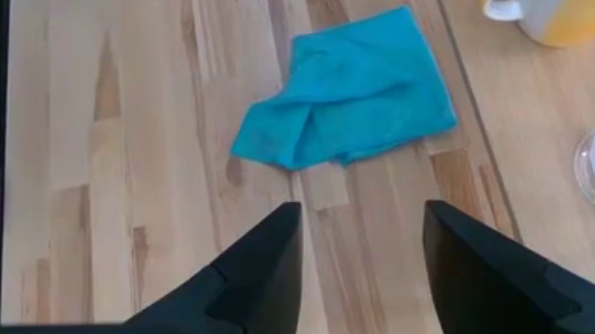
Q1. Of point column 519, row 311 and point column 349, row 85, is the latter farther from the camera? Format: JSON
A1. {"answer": true}

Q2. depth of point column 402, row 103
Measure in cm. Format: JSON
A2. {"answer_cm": 50.4}

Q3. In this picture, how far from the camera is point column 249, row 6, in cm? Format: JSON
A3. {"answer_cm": 57.7}

